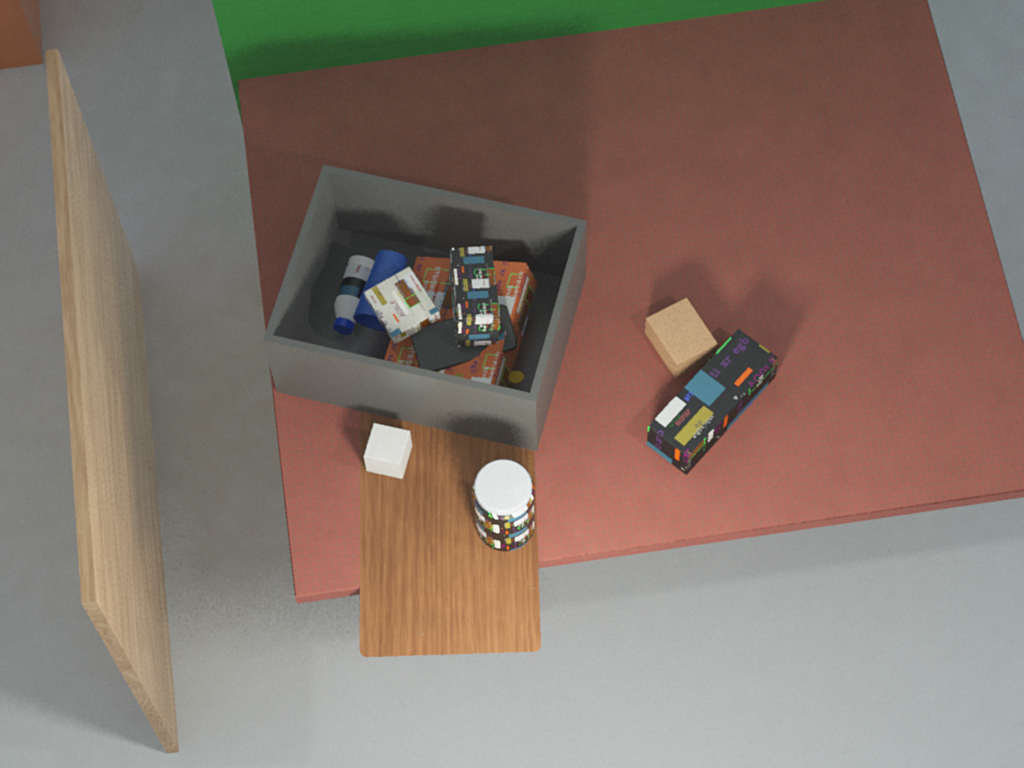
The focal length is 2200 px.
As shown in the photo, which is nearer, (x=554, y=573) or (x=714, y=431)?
(x=714, y=431)

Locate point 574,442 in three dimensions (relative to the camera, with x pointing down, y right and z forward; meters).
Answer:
(0.086, 0.092, 3.229)

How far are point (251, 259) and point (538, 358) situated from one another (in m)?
0.956

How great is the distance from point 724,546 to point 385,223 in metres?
0.893

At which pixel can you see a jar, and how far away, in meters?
(504,505), 3.029 meters

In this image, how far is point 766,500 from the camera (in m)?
3.182

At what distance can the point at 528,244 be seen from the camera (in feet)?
10.768

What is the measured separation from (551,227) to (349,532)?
0.533m

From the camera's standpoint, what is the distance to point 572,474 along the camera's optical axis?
126.26 inches

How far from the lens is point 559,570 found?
3.784 meters

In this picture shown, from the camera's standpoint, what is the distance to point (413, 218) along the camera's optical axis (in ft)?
10.832

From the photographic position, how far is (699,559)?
3787mm

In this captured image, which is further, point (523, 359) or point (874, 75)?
point (874, 75)

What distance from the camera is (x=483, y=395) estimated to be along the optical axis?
121.97 inches

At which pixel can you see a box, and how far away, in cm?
(474, 296), 313.4 cm

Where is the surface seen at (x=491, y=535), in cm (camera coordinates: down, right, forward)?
(21.4, -2.9, 310.6)

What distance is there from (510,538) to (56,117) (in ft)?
3.164

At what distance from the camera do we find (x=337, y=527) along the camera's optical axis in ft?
10.428

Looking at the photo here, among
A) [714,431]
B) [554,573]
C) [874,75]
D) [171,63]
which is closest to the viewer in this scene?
[714,431]
